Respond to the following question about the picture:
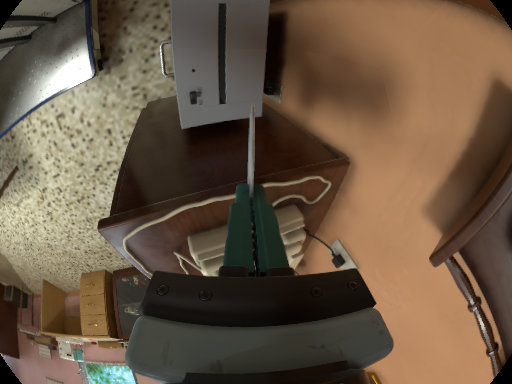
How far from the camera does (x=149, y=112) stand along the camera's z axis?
0.59 m

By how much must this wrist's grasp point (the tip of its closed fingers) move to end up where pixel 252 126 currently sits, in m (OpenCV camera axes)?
(0.003, -0.049, -0.038)

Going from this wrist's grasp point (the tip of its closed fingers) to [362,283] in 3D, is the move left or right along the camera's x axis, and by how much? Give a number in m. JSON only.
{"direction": "right", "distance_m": 0.046}

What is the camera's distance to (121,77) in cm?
55.9

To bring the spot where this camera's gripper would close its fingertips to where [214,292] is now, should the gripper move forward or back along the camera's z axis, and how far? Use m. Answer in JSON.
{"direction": "back", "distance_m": 0.116}

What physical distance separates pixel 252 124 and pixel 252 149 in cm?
2.1

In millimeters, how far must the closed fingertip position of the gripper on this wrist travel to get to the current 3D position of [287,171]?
169

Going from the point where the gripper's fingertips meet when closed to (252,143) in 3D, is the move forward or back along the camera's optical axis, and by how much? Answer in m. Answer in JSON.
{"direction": "back", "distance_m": 0.041}

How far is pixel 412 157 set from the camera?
231 millimetres

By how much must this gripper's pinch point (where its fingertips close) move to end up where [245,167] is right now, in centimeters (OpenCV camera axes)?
(-1.5, -4.8, 18.7)

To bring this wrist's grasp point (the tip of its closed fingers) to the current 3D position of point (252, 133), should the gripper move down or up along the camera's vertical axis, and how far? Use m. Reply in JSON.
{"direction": "up", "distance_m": 0.042}

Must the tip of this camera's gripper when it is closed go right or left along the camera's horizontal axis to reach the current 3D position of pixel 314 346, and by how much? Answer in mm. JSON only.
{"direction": "right", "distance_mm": 21}

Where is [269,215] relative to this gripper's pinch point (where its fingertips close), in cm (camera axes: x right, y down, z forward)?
(1.4, 1.5, -5.2)

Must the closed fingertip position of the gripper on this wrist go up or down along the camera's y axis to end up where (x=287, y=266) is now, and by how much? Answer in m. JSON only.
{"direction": "down", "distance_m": 0.034}

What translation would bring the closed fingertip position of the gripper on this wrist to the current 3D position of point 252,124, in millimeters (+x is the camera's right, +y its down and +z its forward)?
(3, -50, -38)

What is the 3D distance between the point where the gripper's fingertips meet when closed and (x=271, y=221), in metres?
0.06

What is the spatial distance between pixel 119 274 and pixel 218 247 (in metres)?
1.97

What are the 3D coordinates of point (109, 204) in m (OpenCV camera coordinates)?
(-1.004, 0.086, 0.968)

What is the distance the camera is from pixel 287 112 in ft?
1.85
